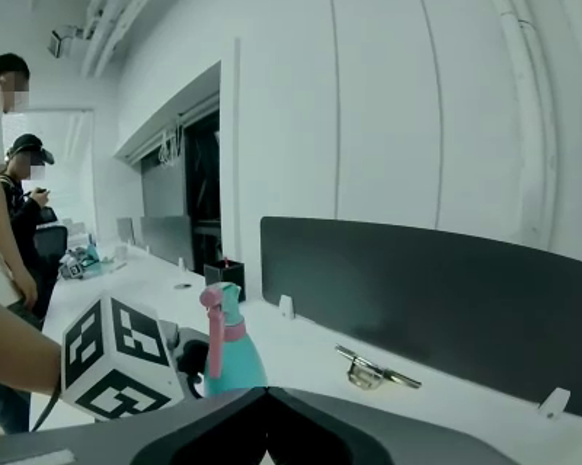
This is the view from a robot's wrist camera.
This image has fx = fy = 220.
Comparing the surface at (95,179) and the surface at (204,167), the smaller distance from the camera belongs to the surface at (204,167).
In camera coordinates, the surface at (173,118) has a depth of 1.46m.
From the lens, the surface at (323,108) is about 0.69m away.
From the viewpoint of this photo, the surface at (85,195) is 2.01m away.
The extra depth of the surface at (204,208) over the surface at (277,143) is 0.85m.
In the real scene, the surface at (95,179) and the surface at (204,167) are separated by 1.64m, point to point.
